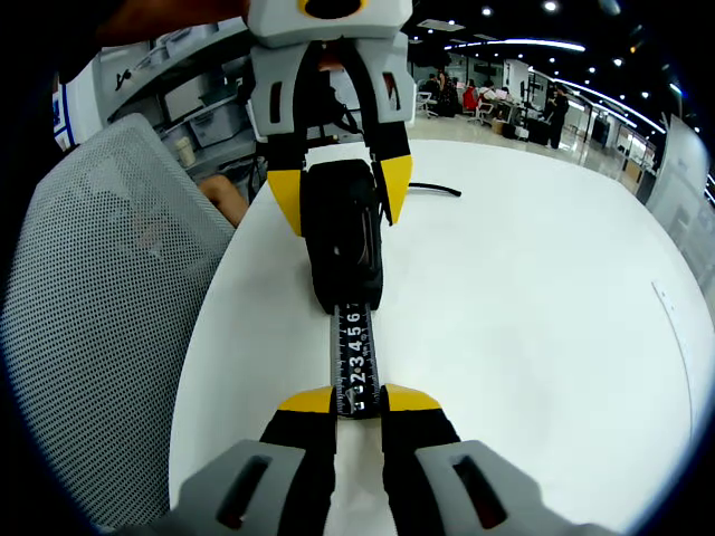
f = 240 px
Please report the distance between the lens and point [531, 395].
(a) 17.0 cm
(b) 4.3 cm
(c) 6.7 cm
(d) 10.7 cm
d
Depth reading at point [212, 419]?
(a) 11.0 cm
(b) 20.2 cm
a
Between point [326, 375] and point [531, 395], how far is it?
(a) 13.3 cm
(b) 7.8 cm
a
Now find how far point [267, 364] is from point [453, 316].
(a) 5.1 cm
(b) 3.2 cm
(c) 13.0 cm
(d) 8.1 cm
c
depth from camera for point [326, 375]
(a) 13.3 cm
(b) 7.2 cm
a
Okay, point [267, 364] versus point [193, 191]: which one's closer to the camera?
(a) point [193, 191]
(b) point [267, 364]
b
